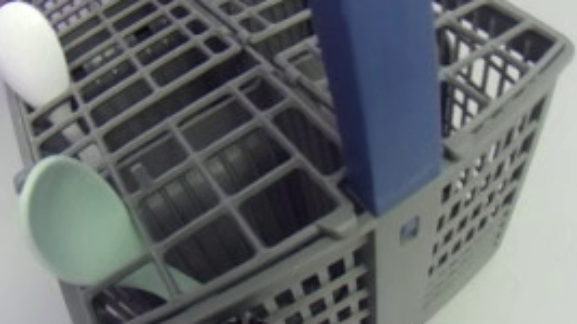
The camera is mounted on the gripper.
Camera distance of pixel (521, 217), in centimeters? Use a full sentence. Pixel (521, 217) sits 22.2cm from the camera.
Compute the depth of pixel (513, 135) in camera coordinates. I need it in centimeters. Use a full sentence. Pixel (513, 135) sits 12.7cm from the camera.
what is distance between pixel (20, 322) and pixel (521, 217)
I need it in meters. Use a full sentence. Taking depth into account, pixel (20, 322) and pixel (521, 217) are 0.271m apart.
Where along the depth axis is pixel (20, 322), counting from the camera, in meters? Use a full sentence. Pixel (20, 322) lies at roughly 0.233m from the camera.
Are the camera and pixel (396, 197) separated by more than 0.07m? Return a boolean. true
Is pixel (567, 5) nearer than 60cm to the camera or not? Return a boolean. true
